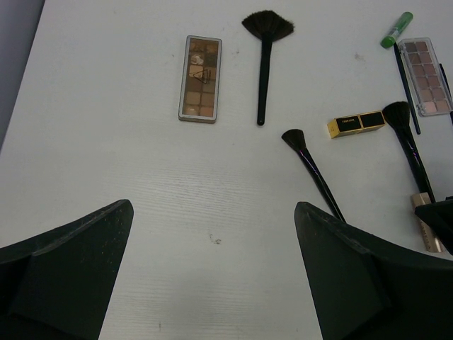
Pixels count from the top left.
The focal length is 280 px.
Input: Which side edge of the image is the black fan-shaped bristle brush at [266, 25] not nearer to than the green tube, right or left?
Output: right
Input: If your gaze crosses the photo side to side and lands on the palette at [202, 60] earlier than the fan brush at [397, 113], which edge is it heading toward, left or right?
Output: right
Input: If you nudge a selection box from the green tube to the black fan-shaped bristle brush at [266, 25] on this image using arrow keys, do you press left or right?
Output: left
Input: Pushing the fan brush at [397, 113] from its left side in the image, would it travel toward the edge or the middle of the photo?
Output: the edge
Input: Measuring in pixels up from the bottom edge of the photo, is the fan brush at [397, 113] at a greater height than the green tube?
Output: no
